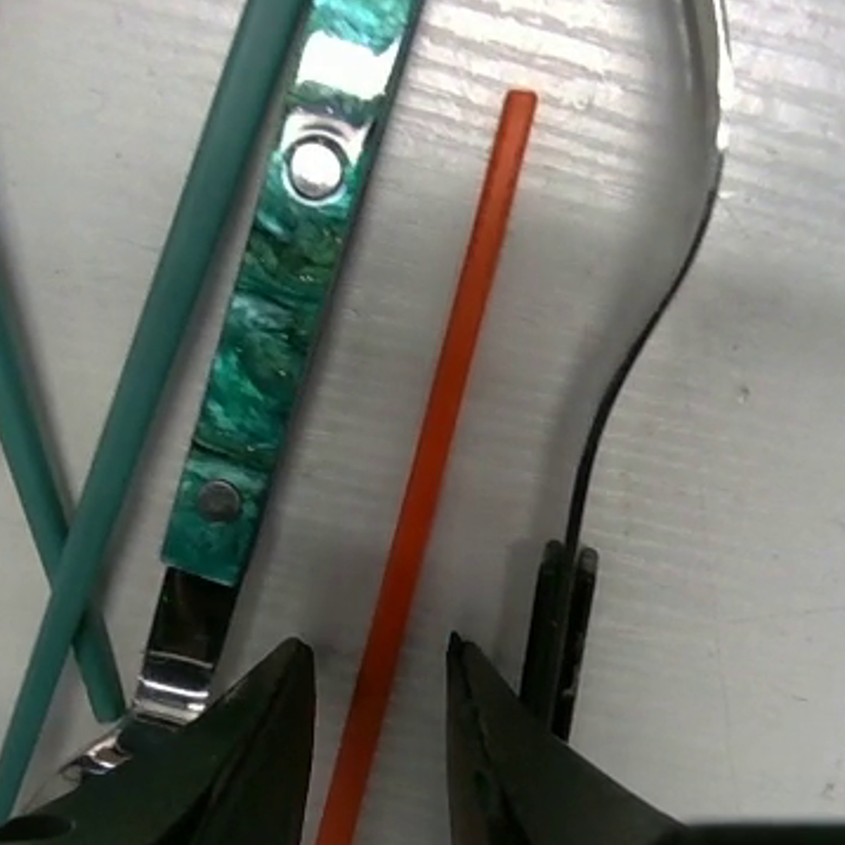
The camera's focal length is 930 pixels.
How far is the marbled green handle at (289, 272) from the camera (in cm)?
11.9
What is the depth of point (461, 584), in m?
0.144
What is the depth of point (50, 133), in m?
0.125
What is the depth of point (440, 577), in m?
0.144
